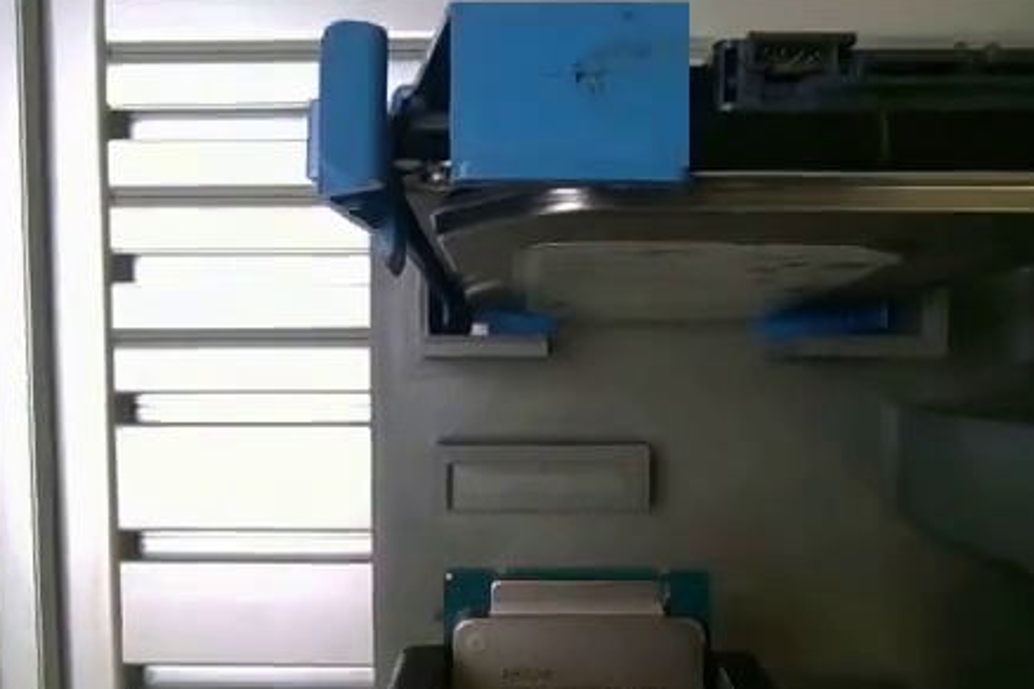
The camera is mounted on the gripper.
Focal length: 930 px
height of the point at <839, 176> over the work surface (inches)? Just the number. 5.9
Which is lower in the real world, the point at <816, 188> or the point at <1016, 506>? point at <1016, 506>
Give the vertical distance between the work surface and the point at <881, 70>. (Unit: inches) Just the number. 6.0
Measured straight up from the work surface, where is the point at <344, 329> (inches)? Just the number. 0.0
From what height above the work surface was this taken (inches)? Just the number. 10.2
